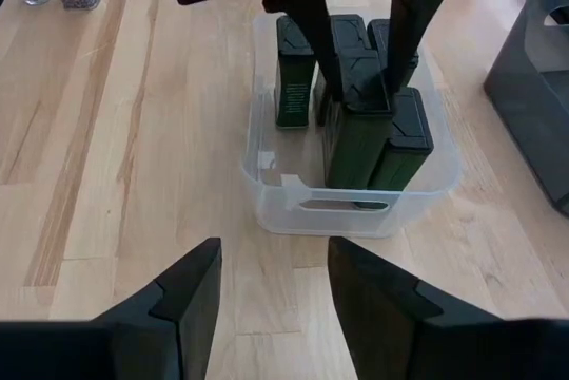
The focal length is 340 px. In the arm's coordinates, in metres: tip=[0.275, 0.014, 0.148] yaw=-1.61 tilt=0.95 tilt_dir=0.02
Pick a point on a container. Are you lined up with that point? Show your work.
Container: pixel (299, 207)
Spot straight below the gripper: (276, 340)
Error right in the picture ~ 0.021 m
Error up in the picture ~ 0.081 m
Picture right, in the arm's axes = (cos(yaw), sin(yaw)) = (cos(-1.61), sin(-1.61)) = (-0.039, -0.999)
Picture up, in the arm's axes = (-sin(yaw), cos(yaw)) = (0.999, -0.039)
Move = error right * picture right + error up * picture up = 0.021 * (-0.039, -0.999) + 0.081 * (0.999, -0.039) = (0.080, -0.024) m
Target = tip + move = (0.275, 0.014) + (0.080, -0.024) = (0.355, -0.010) m
Length of the move = sqrt(0.080**2 + (-0.024)**2) = 0.084 m
Lined up (within 0.02 m)? 0.084 >= 0.02, so no
